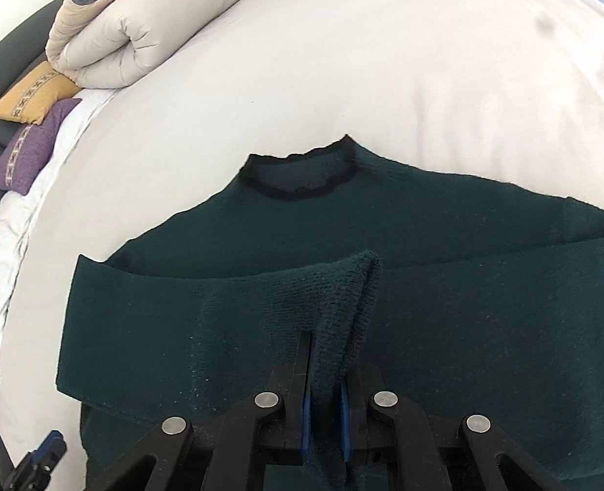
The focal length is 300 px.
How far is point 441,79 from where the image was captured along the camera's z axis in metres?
0.339

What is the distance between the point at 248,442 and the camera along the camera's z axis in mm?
63

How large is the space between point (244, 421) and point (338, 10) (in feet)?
2.563

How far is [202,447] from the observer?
0.064 metres

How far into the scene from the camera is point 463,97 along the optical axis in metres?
0.312

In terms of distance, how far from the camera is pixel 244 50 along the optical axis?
0.593 meters

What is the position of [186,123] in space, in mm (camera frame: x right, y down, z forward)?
(-222, -234, 516)

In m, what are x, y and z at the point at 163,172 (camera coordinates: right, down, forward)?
(-0.236, -0.125, 0.467)

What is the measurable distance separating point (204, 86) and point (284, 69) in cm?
20.4

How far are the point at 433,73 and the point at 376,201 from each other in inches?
9.55

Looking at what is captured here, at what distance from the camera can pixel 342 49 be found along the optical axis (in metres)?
0.450

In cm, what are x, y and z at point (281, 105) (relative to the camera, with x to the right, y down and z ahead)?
(-3.4, -21.1, 42.3)

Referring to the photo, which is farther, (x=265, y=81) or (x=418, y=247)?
(x=265, y=81)

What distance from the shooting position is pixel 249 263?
0.973 feet

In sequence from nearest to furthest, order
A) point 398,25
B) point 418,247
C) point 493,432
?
point 493,432
point 418,247
point 398,25

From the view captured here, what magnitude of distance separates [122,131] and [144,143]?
19.5cm

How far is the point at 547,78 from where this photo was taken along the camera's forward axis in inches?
10.81

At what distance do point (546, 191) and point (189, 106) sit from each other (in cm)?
61.8

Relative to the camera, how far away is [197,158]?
1.453 ft

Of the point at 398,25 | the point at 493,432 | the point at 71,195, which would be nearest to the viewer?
the point at 493,432

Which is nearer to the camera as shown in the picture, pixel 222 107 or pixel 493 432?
pixel 493 432

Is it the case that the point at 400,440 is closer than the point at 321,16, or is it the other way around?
the point at 400,440

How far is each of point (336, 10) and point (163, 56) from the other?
611 mm
